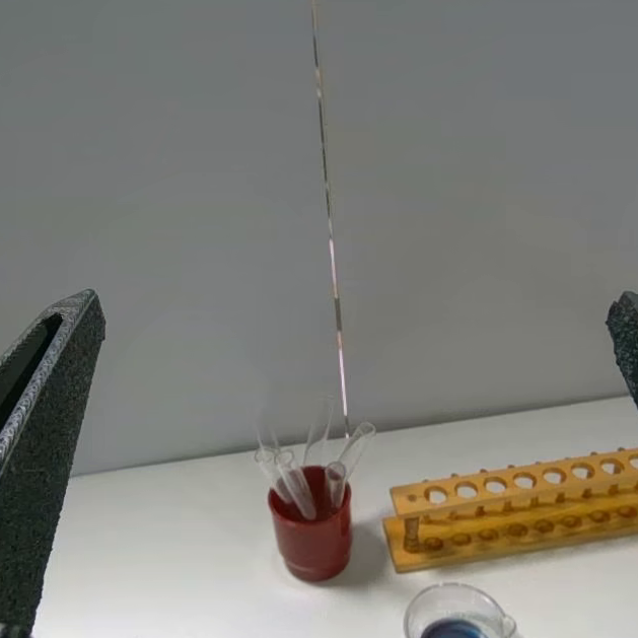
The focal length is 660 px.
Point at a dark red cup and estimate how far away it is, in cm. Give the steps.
Pixel: (313, 541)
Edges: (274, 523), (350, 523)
Apparent size = 350 − 274 = 76 px
Actual size ≈ 7.3 cm
Distance = focal length × actual size ÷ apparent size = 660 × 7.3 ÷ 76 = 63.4 cm
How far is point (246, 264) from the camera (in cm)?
71.1
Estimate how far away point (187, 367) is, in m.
0.77
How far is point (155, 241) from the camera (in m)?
0.69
